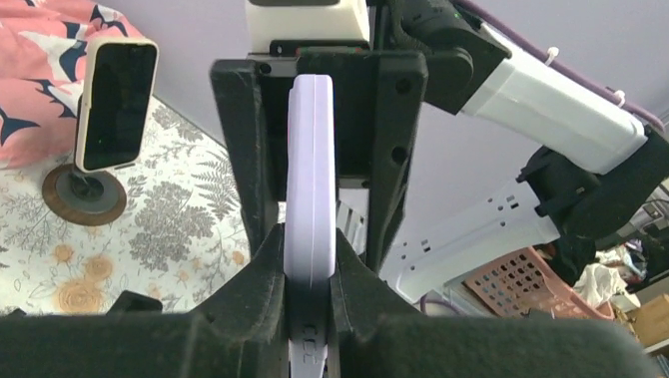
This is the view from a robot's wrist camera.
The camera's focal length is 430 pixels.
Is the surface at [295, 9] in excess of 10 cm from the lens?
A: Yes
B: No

A

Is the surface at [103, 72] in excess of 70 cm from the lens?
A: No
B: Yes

A

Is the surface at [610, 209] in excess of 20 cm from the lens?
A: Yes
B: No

A

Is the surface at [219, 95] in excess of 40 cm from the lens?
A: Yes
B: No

B

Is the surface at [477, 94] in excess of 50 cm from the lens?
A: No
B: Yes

A

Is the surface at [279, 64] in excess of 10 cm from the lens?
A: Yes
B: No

A

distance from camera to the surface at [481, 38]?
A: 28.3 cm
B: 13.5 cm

A

